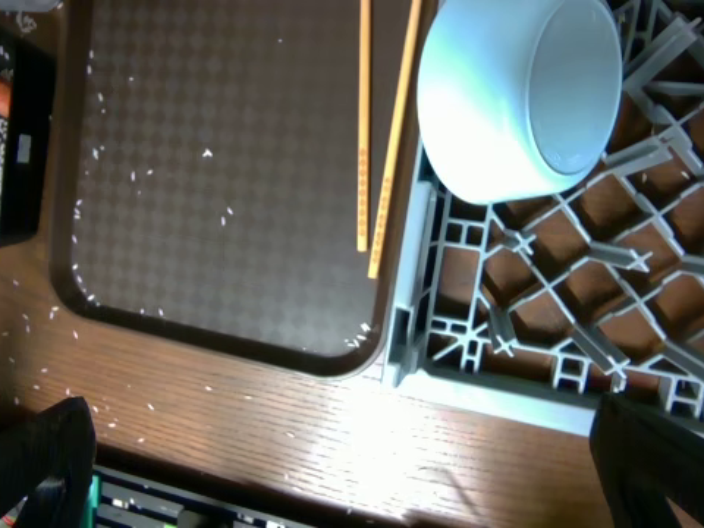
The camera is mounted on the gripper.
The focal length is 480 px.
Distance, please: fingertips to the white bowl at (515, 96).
16.8 cm

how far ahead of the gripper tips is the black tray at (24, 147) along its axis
31.8 cm

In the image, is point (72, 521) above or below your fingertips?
below

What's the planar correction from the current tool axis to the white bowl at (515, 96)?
7.1 cm to the right / 5.1 cm up

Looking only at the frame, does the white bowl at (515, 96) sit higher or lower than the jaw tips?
higher

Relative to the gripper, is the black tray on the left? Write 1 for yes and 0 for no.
1

